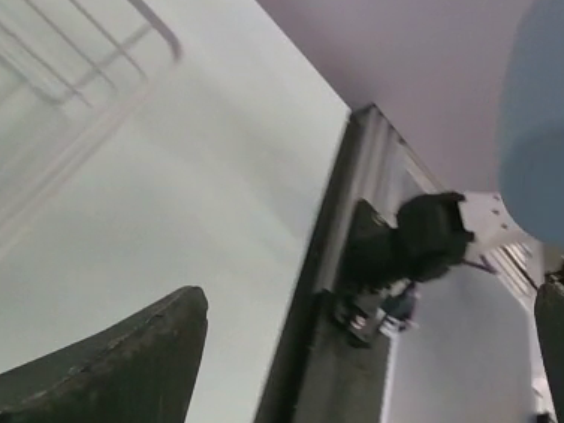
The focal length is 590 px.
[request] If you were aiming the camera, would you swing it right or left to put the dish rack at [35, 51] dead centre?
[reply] Left.
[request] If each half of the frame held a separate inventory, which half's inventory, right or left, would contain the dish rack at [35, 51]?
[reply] Left.
